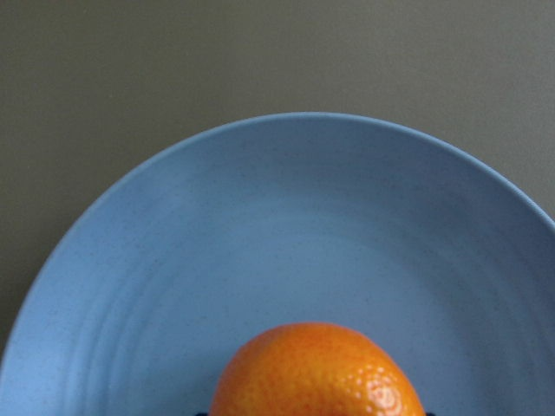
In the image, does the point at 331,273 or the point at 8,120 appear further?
the point at 8,120

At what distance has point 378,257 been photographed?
17.4 centimetres

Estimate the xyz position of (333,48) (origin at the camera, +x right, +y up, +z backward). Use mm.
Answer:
(29, 83, -210)

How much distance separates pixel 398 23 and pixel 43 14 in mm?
198

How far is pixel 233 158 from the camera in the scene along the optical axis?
16.8cm

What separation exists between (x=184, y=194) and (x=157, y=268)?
1.33 inches

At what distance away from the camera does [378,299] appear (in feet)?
0.560

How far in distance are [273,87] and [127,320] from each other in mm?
130

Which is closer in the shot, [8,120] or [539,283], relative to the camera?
[539,283]

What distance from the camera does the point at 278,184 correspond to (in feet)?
0.570

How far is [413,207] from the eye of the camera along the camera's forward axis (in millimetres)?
168

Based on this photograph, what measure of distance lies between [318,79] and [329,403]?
0.152 meters

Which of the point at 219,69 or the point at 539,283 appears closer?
the point at 539,283

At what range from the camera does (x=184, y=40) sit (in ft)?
0.712

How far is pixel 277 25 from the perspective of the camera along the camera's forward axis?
0.215 metres

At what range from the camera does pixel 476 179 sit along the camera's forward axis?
156 millimetres

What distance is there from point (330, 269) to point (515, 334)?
0.076m

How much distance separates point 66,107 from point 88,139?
0.024 meters

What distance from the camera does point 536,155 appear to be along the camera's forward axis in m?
0.187

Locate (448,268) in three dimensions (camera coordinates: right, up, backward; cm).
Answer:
(7.1, -2.6, -16.7)

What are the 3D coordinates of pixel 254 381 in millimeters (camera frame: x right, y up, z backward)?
(-7, -53, -120)
